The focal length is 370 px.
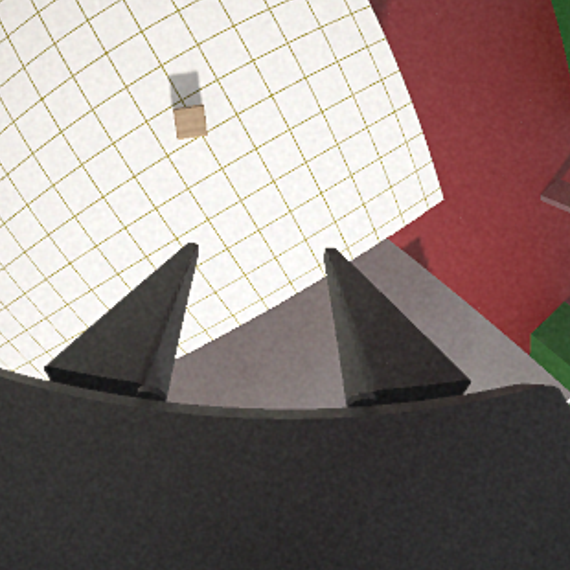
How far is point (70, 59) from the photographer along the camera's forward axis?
0.276 meters

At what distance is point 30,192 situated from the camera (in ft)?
1.094

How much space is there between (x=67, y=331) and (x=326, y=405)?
0.438m

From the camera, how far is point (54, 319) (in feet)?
1.376

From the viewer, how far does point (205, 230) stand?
0.412 metres

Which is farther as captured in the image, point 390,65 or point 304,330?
point 304,330

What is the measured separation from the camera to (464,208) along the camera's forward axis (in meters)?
1.331

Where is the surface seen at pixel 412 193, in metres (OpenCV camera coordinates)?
(0.174, -0.117, 0.462)

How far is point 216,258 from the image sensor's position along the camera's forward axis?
0.433 metres

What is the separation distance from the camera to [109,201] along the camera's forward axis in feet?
1.198

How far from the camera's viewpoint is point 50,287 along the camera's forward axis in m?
0.397

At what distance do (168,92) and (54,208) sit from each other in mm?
186

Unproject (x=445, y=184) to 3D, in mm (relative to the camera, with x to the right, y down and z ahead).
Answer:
(612, -353, 1250)

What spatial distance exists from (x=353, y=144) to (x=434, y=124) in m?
0.921

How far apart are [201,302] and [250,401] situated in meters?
0.336
